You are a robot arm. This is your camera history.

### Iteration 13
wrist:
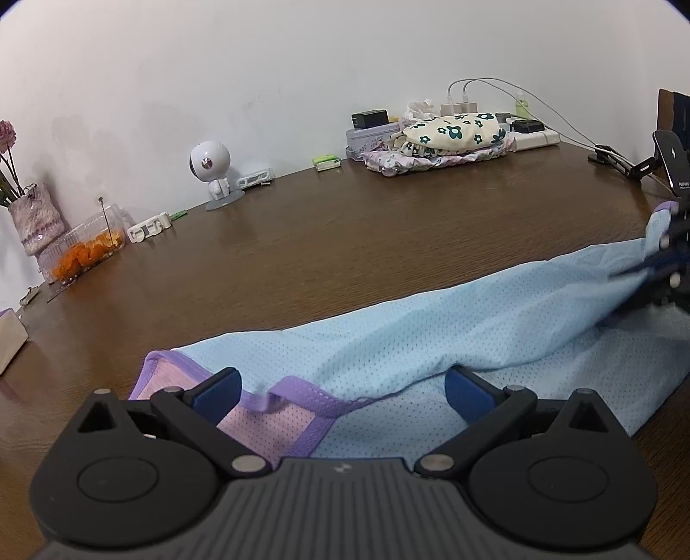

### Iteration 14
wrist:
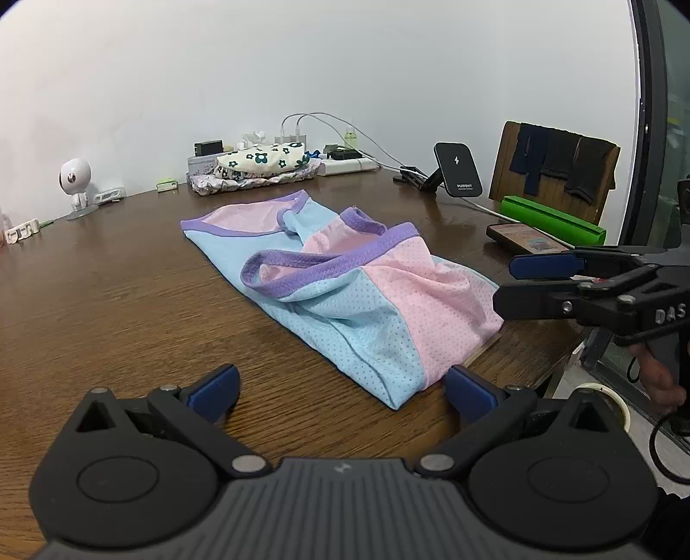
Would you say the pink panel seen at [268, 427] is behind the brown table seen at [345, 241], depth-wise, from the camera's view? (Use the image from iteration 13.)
No.

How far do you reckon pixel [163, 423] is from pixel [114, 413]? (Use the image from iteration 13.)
About 1.6 cm.


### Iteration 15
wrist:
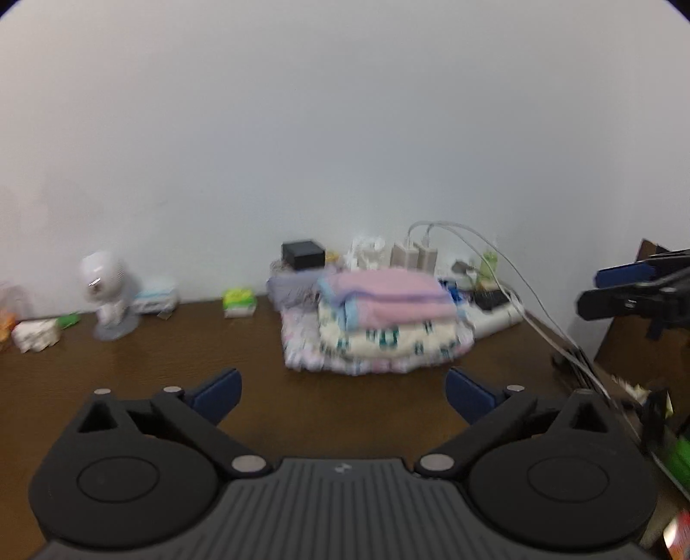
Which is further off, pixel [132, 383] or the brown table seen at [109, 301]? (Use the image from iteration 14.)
The brown table seen at [109, 301].

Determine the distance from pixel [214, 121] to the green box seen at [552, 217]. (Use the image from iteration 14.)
About 70.4 cm.

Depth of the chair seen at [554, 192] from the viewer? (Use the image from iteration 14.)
About 71.1 cm.

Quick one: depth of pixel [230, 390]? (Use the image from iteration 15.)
About 12.2 cm.

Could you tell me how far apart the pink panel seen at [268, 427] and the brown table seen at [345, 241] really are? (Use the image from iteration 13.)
About 19.5 cm.

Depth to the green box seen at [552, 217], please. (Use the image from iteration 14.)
About 35.2 cm.

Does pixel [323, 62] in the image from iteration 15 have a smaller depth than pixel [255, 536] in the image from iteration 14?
No.

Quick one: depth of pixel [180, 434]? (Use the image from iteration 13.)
About 7.3 cm.

